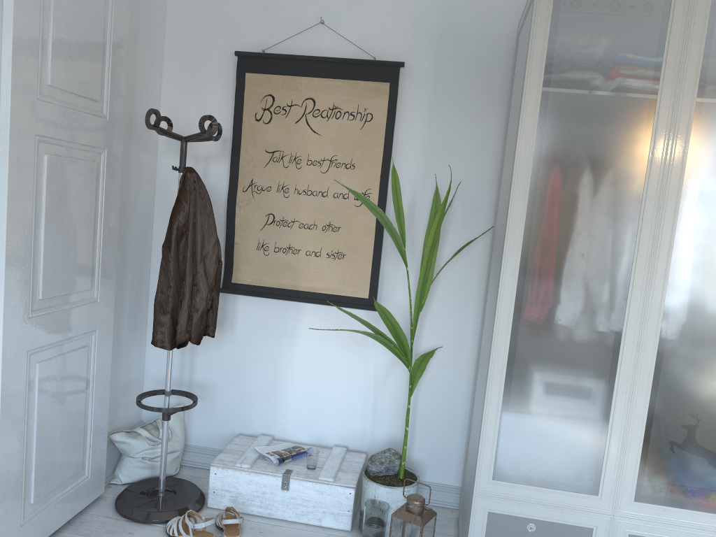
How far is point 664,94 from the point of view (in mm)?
1975

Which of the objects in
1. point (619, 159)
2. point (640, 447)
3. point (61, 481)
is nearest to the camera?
point (640, 447)

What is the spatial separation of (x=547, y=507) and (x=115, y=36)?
93.3 inches

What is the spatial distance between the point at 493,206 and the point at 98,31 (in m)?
1.75

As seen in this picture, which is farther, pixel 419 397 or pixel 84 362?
pixel 419 397

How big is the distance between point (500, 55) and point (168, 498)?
2.42 m

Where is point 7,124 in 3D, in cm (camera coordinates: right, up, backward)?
(-107, 47, -188)

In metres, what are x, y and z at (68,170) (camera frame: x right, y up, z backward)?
(-1.03, 0.39, -2.19)

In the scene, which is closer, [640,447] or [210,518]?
[640,447]

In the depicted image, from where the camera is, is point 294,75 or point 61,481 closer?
point 61,481

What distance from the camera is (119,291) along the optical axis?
2.81m

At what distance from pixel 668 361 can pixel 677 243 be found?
2.80 feet

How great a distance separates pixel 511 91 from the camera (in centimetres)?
258

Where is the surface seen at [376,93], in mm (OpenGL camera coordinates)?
(84, 843, -2803)

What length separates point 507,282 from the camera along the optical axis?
6.90 ft

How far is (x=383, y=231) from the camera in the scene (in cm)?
287

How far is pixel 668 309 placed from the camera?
4.05 metres

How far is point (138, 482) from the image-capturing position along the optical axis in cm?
279

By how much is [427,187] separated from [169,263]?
119 centimetres

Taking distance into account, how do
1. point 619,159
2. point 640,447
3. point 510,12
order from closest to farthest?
point 640,447
point 510,12
point 619,159

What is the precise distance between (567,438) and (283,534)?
221 cm

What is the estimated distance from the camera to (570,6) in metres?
4.96

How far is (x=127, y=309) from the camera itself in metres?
2.90
